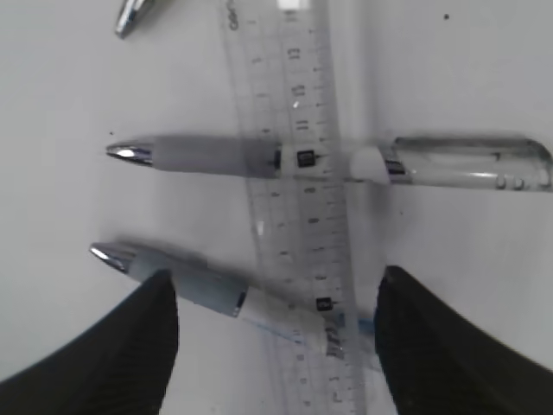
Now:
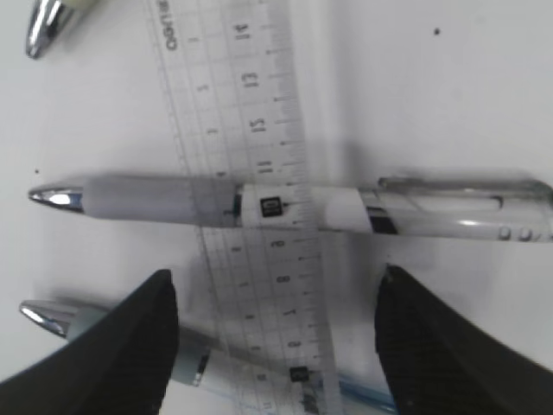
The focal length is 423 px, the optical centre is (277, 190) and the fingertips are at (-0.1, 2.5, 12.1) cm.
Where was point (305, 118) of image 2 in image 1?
[336, 84]
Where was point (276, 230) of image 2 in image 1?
[309, 178]
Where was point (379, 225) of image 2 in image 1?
[395, 176]
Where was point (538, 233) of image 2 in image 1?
[529, 183]
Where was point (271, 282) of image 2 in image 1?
[303, 223]
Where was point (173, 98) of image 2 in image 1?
[232, 69]
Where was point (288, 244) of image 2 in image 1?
[318, 190]
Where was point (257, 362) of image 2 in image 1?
[288, 294]
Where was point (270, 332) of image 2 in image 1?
[301, 266]
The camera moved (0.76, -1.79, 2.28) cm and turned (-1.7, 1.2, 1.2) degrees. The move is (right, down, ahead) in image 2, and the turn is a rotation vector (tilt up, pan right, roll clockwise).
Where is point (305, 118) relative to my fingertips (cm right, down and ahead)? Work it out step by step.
Same point in image 1: (336, 84)
Lens distortion: small
With the camera's turn undone = (336, 84) rotated by (1.7, -1.2, -1.2) degrees = (325, 70)
Disparity in y = 70 − 118 = -48 px
Pixels from centre = 70 − 190 = -120 px
Depth = (focal length × move down − pixels from centre × move ahead) ÷ disparity = (423 × (-1.79) − (-120) × 2.28) ÷ (-48) = (-757.17 − (-273.6)) ÷ (-48) = -483.57 ÷ (-48) = 10.1 cm
Right of the camera = (x − centre x) × depth ÷ focal length = (305 − 277) × 10.1 ÷ 423 = 0.7 cm
Down from the camera = (y − centre y) × depth ÷ focal length = (118 − 190) × 10.1 ÷ 423 = -1.7 cm
Offset = (right, down, depth) − fingertips = (0.7, -1.7, 10.1) − (-0.1, 2.5, 12.1) = (0.8, -4.2, -2.0) cm
Between the fingers? no
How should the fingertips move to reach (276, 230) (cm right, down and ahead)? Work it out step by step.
Same point in image 1: (309, 178)
Lens distortion: small
With the camera's turn undone = (309, 178) rotated by (1.7, -1.2, -1.2) degrees = (300, 165)
Disparity in y = 165 − 230 = -65 px
Pixels from centre = 165 − 190 = -25 px
Depth = (focal length × move down − pixels from centre × move ahead) ÷ disparity = (423 × (-1.79) − (-25) × 2.28) ÷ (-65) = (-757.17 − (-57)) ÷ (-65) = -700.17 ÷ (-65) = 10.8 cm
Right of the camera = (x − centre x) × depth ÷ focal length = (276 − 277) × 10.8 ÷ 423 = 0.0 cm
Down from the camera = (y − centre y) × depth ÷ focal length = (230 − 190) × 10.8 ÷ 423 = 1.0 cm
Offset = (right, down, depth) − fingertips = (0.0, 1.0, 10.8) − (-0.1, 2.5, 12.1) = (0.1, -1.5, -1.3) cm
Between the fingers? no
